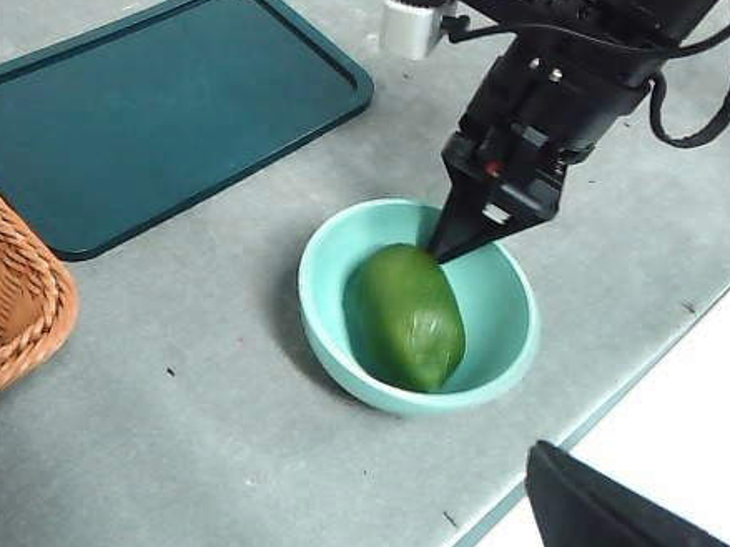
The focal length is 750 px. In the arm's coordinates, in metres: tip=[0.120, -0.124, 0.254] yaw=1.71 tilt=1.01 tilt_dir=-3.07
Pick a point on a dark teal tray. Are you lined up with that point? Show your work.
Dark teal tray: at (152, 103)
Where the gripper would land, going straight down: below the image
Gap right in the image ~ -0.048 m
Gap up in the image ~ 0.352 m
Image right, in the arm's axes = (cos(yaw), sin(yaw)) = (cos(1.71), sin(1.71)) = (-0.139, 0.990)
Image up, in the arm's axes = (-sin(yaw), cos(yaw)) = (-0.990, -0.139)
Move = gap right * image right + gap up * image up = -0.048 * (-0.139, 0.990) + 0.352 * (-0.990, -0.139) = (-0.342, -0.096) m
Goal = tip + move = (0.120, -0.124) + (-0.342, -0.096) = (-0.222, -0.220) m
Distance to move = sqrt((-0.342)**2 + (-0.096)**2) = 0.355 m
Lined up (within 0.02 m)? 0.355 >= 0.02, so no
